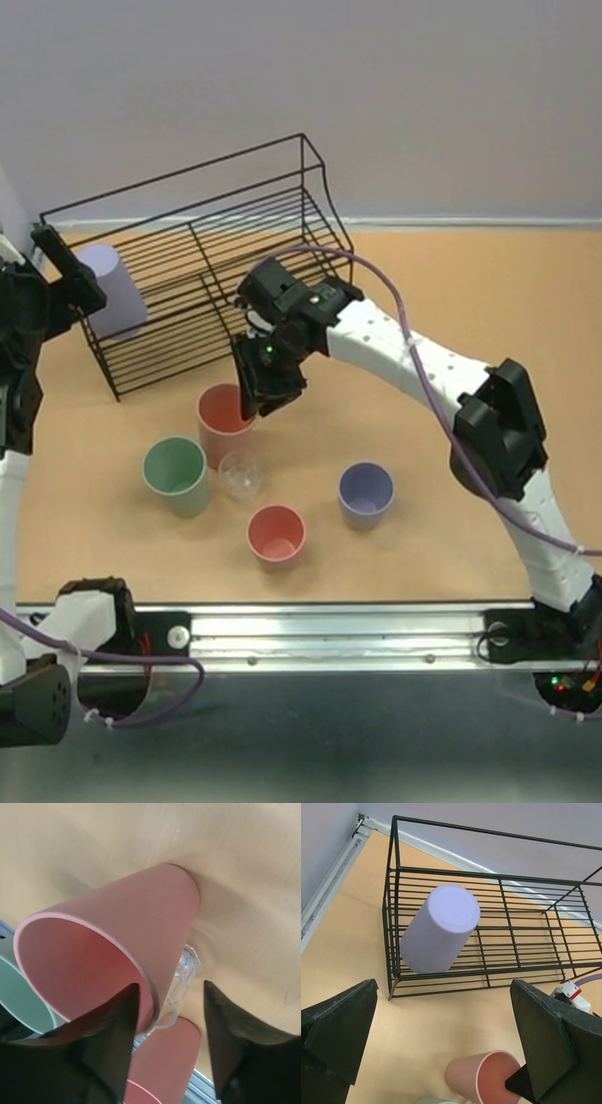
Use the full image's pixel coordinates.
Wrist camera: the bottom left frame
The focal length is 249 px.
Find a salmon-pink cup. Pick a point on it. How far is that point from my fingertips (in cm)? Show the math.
Where the fingertips would meet: at (171, 987), depth: about 14.9 cm
Salmon-pink cup: at (123, 934), depth: about 10.8 cm
Forward = object depth - fingertip depth = 10.8 - 14.9 = -4.1 cm
Right of the fingertips: about -2.0 cm
Down from the fingertips: about -2.8 cm
Straight-line distance = sqrt(forward^2 + right^2 + down^2) = sqrt((-4.1)^2 + (-2.0)^2 + (-2.8)^2) = 5.4 cm
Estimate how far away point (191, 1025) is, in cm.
30.6
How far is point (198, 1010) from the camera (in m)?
0.29
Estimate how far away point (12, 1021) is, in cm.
32.4
